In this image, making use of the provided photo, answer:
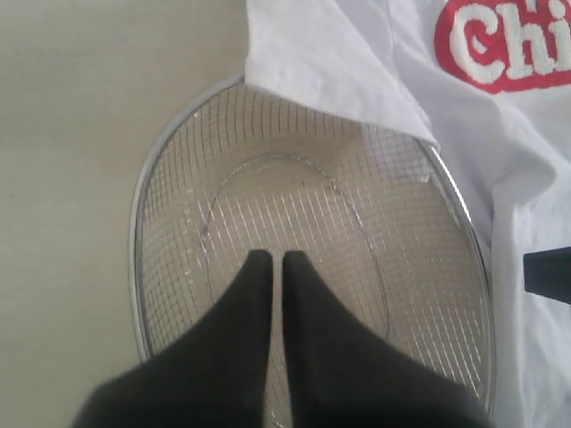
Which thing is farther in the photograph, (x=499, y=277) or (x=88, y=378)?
(x=499, y=277)

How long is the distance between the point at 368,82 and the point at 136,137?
0.148 meters

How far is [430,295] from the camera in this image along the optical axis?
334 millimetres

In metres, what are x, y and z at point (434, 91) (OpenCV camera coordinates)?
(0.115, -0.079, 0.339)

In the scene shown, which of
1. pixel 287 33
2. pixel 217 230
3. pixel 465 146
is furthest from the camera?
pixel 465 146

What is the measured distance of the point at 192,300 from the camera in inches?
11.24

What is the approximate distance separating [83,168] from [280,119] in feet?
0.425

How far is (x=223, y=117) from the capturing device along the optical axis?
0.966ft

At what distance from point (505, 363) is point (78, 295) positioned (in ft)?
1.052

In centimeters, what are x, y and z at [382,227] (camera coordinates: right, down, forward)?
(7.2, 2.5, 32.5)

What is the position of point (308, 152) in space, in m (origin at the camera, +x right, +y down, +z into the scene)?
(0.017, -0.029, 0.309)

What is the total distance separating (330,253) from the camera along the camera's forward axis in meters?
0.314

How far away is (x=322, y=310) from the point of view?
0.091 metres

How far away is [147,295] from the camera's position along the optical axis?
0.912 ft

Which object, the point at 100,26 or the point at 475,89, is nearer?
the point at 100,26

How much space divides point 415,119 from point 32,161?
229mm

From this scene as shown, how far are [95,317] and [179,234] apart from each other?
0.069m

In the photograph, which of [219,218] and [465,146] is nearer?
[219,218]

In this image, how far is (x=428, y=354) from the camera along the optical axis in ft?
1.090

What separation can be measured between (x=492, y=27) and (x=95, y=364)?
38.1 cm

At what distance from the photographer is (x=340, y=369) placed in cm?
6.9

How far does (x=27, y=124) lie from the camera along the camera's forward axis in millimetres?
263

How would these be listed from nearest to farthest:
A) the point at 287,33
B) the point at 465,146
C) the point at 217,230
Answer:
the point at 287,33, the point at 217,230, the point at 465,146
